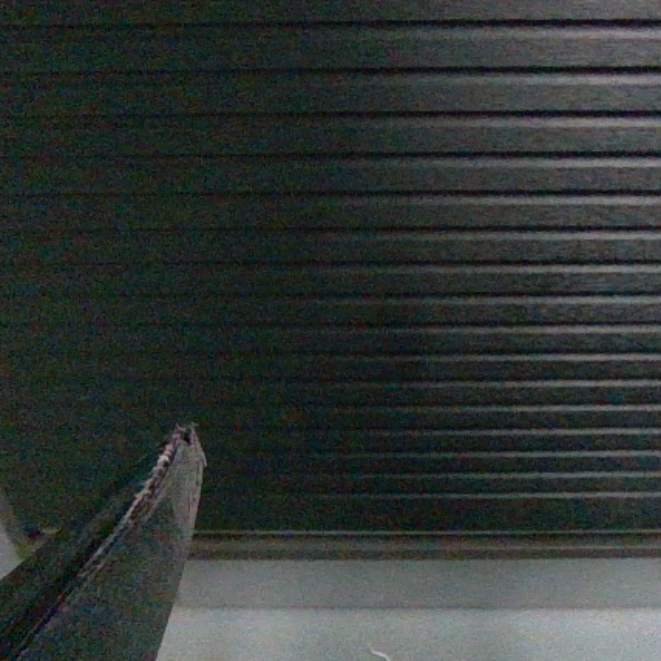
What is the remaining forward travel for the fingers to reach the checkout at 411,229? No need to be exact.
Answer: About 28 centimeters, forward only.
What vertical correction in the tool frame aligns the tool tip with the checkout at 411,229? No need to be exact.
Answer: Move 8 centimeters down.
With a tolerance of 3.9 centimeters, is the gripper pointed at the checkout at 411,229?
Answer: No
